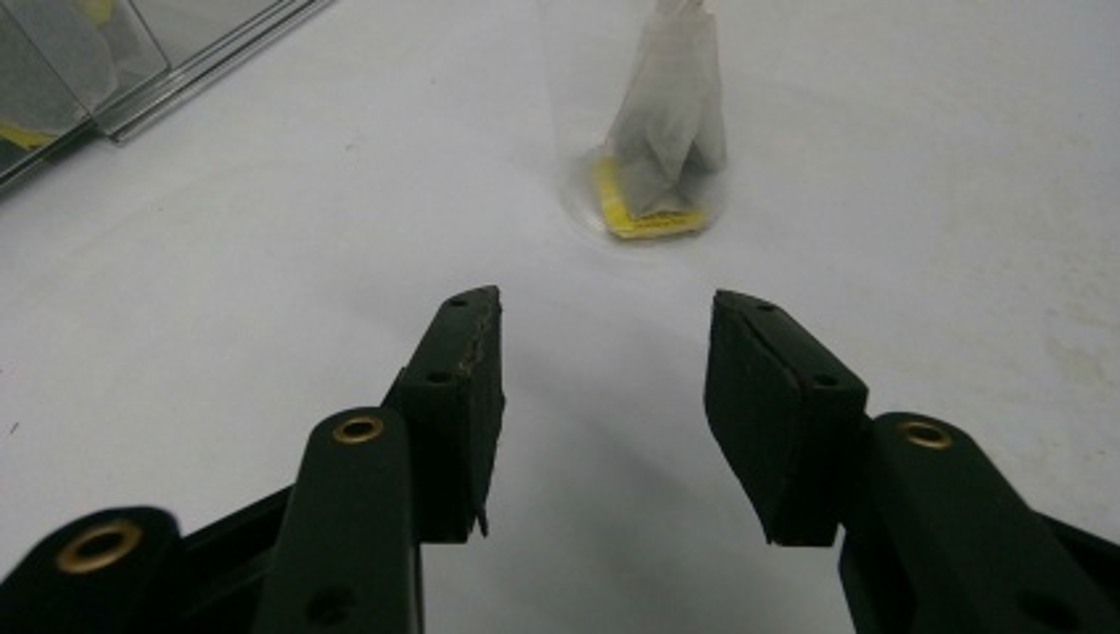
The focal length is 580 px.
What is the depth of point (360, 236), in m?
0.165
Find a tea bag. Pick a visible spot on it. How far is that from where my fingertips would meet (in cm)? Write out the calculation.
Where the fingertips would meet: pixel (604, 350), depth ≈ 11.2 cm
Tea bag: pixel (666, 120), depth ≈ 14.3 cm
Ahead = object depth - fingertip depth = 14.3 - 11.2 = 3.1 cm
Right of the fingertips ≈ 1.8 cm
Down from the fingertips ≈ -5.6 cm
Distance = √(ahead² + right² + down²) = √(3.1² + 1.8² + (-5.6)²) = 6.6 cm
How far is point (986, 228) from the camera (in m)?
0.161
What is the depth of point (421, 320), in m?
0.147
